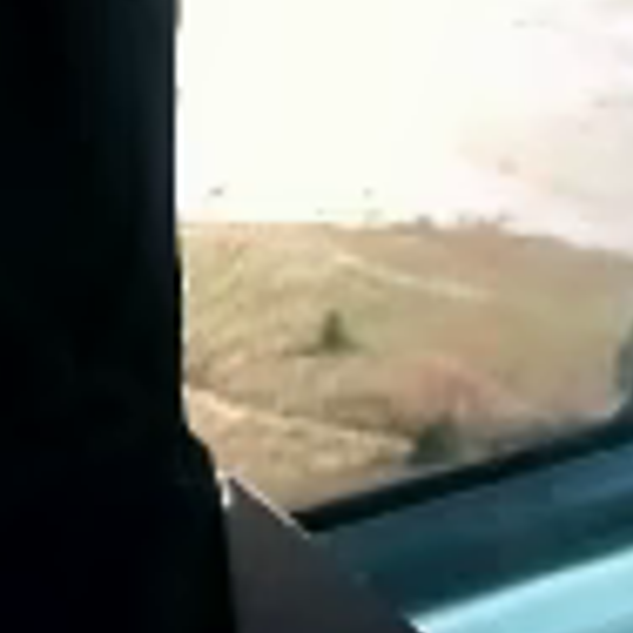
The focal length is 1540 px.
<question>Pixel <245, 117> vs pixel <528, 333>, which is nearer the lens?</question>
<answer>It's pixel <245, 117>.</answer>
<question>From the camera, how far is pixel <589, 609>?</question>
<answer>Somewhere near 32.4 cm.</answer>
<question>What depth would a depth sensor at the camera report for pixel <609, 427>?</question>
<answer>I'd say 31.2 cm.</answer>
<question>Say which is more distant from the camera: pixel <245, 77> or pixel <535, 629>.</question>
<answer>Pixel <535, 629> is more distant.</answer>
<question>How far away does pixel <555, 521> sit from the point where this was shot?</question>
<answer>It's 31.3 cm away.</answer>
